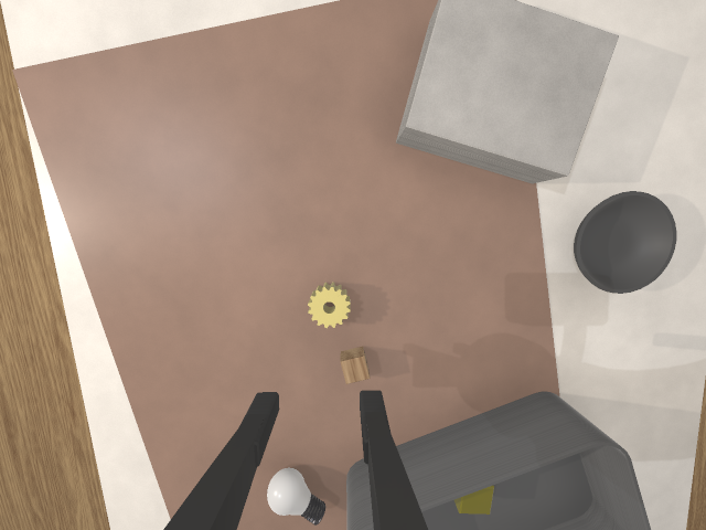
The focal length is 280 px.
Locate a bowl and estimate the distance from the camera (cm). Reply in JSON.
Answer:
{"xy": [626, 242], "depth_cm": 23.2}

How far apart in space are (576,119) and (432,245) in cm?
12.1

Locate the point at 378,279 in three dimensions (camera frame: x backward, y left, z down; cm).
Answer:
(-23.4, -2.1, 1.2)

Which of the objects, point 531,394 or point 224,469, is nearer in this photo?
point 224,469

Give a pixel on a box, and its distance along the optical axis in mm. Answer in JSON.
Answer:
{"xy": [505, 87], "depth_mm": 179}

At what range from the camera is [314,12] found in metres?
0.20

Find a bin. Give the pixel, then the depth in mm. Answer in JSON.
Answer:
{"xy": [509, 453], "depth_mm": 210}

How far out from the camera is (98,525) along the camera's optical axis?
4.108 ft

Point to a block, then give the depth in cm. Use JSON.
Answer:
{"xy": [354, 364], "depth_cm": 22.3}

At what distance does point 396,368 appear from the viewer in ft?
0.80

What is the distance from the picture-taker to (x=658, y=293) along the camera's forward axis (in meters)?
0.24

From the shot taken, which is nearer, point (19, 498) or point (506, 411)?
point (506, 411)

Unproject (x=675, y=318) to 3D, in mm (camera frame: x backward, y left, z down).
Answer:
(-247, -280, 46)

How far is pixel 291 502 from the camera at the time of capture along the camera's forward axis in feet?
0.74

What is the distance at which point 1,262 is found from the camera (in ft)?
3.55

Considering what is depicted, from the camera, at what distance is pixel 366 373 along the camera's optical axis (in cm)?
22.4

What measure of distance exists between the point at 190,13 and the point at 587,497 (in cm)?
52.2

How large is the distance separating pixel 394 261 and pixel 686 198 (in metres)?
0.24

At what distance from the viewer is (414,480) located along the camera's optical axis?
21.8 cm

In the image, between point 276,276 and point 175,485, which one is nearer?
point 276,276

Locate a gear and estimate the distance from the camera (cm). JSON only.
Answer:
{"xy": [328, 311], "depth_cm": 22.2}

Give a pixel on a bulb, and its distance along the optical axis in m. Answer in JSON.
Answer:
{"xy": [293, 497], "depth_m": 0.229}

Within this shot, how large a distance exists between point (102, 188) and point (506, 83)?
0.30m
